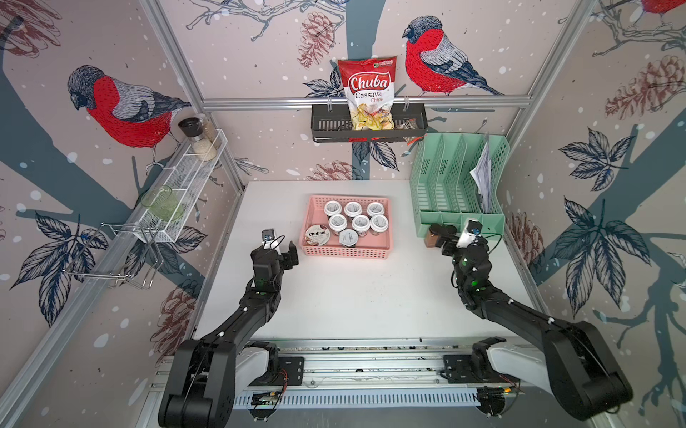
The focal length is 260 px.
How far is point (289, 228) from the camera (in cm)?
110.3
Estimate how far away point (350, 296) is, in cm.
89.4
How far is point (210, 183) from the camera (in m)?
1.065
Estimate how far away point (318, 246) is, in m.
0.951
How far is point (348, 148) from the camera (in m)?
1.152
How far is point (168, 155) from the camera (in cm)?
82.5
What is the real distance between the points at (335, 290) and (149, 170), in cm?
67.7
